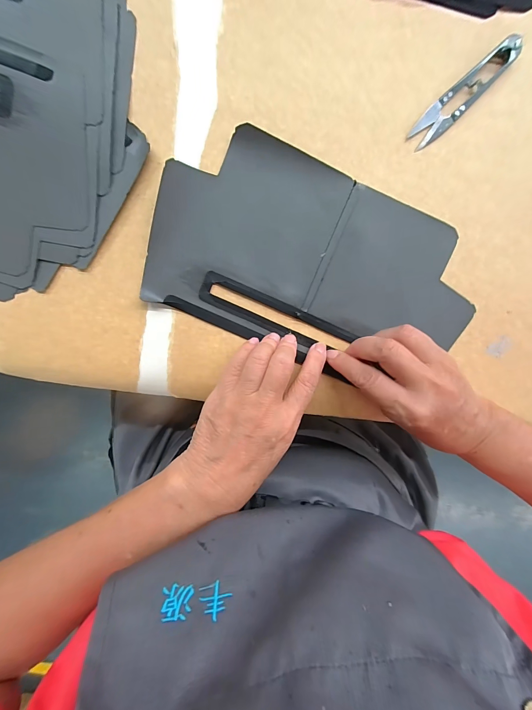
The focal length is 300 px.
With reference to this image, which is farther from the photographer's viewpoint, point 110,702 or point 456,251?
point 456,251

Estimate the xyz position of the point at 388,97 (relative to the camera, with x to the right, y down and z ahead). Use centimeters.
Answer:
(10.2, -21.6, 25.0)

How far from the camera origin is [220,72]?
24.6cm

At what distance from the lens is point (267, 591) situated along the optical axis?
0.176 meters

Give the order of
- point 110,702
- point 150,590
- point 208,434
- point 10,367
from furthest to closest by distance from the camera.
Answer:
point 10,367, point 208,434, point 150,590, point 110,702

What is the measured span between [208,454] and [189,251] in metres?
0.173

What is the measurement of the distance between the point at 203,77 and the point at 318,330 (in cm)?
23.2

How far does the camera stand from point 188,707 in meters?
0.134

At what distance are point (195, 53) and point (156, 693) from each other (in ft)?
1.361

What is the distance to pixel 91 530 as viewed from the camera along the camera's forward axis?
216 millimetres

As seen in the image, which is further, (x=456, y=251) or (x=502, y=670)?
(x=456, y=251)

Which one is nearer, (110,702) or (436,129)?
(110,702)

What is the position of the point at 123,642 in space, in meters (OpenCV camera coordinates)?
(-0.071, 0.143, 0.148)

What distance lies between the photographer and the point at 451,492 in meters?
1.137

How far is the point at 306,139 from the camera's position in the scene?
25.5 centimetres

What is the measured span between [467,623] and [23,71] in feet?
1.526

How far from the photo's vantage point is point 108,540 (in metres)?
0.211

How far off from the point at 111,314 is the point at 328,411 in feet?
0.733

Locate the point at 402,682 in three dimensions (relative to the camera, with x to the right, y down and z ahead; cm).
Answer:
(6.0, 14.4, 13.2)

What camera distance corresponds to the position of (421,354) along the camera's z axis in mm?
229

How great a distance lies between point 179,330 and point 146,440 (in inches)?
7.29

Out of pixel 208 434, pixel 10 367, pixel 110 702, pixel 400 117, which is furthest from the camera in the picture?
pixel 10 367

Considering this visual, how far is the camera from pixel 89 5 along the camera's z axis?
232 mm
